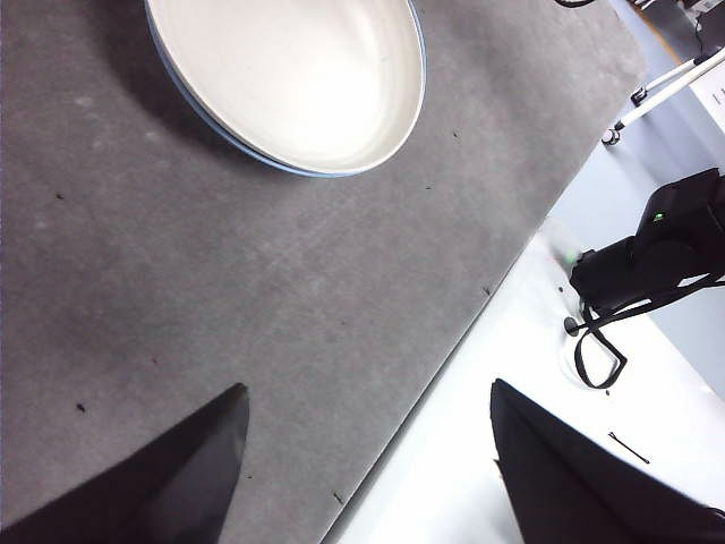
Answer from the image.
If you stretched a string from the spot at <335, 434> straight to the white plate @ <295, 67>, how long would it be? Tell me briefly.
Around 27.5 cm, point to point.
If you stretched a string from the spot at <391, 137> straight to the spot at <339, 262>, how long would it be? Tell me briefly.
Around 11.1 cm, point to point.
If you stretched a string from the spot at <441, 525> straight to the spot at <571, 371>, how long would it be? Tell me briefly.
Around 20.2 cm, point to point.
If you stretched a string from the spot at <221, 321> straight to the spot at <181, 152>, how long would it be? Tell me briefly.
Around 11.9 cm, point to point.
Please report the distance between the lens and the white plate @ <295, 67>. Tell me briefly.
Looks like 40.0 cm.
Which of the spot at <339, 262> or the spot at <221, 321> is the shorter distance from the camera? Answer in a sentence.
It looks like the spot at <221, 321> is nearer.
